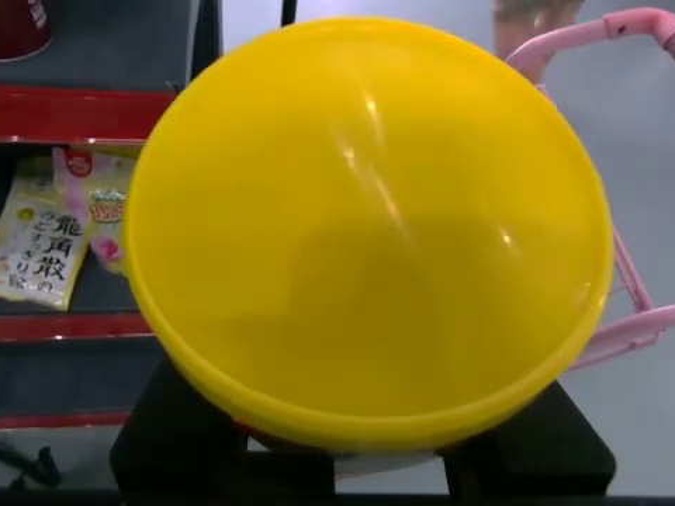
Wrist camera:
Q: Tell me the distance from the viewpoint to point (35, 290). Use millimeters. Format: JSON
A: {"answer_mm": 620}
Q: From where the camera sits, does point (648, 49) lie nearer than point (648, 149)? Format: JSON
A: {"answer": false}
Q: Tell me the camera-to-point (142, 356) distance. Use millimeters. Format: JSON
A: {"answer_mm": 994}
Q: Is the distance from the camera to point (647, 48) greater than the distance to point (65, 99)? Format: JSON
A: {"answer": true}
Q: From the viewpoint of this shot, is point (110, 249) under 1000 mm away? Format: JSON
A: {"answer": true}
